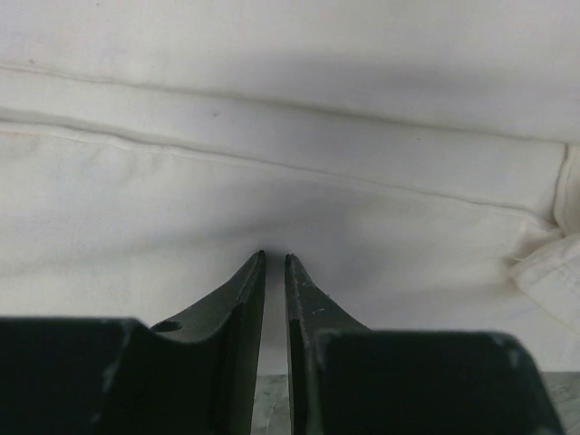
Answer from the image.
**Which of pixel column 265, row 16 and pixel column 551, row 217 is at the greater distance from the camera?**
Pixel column 551, row 217.

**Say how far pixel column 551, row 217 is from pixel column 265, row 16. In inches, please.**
Approximately 6.5 in.

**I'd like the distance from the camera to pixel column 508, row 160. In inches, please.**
Approximately 6.3 in.

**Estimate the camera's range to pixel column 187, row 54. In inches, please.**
Approximately 4.8 in.

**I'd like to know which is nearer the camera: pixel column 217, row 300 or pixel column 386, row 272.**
Pixel column 217, row 300.

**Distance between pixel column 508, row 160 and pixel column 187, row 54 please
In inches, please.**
Approximately 5.6 in.

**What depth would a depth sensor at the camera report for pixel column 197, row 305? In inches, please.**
Approximately 3.5 in.

